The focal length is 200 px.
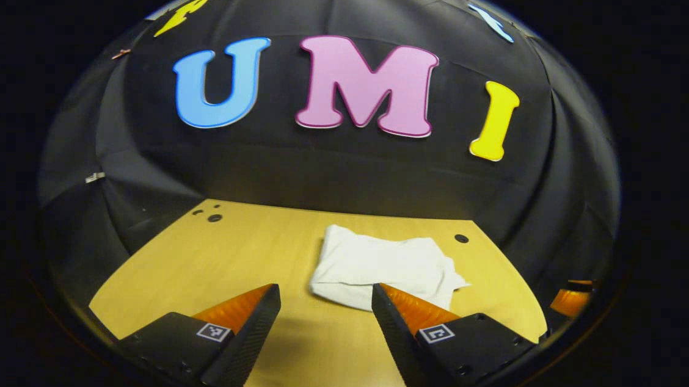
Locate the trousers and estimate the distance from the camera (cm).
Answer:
[382, 267], 39.9 cm

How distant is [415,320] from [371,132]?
0.464 meters

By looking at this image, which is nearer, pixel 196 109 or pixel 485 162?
pixel 196 109

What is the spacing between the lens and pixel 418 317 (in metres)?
0.095

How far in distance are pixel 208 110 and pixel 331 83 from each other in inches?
13.47

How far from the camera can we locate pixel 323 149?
0.500 meters

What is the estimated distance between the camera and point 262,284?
0.330 metres

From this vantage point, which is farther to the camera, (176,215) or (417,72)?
(176,215)

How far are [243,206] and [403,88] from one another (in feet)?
2.168

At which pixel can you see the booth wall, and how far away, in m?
(335, 171), 0.544 m

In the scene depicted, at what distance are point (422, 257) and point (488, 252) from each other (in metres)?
0.271

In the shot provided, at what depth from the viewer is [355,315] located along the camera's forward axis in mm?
284

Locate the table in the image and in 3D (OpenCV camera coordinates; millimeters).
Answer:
(243, 263), at (-229, 182, 377)

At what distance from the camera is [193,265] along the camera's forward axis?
12.78 inches

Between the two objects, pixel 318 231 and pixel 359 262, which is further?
pixel 318 231

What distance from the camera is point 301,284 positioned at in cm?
34.9

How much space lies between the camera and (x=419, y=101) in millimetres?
414

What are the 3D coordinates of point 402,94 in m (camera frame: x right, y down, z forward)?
(0.147, -0.275, 0.407)

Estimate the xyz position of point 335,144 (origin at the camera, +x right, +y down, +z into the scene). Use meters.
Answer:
(-0.022, -0.145, 0.492)

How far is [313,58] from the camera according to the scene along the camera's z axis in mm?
352
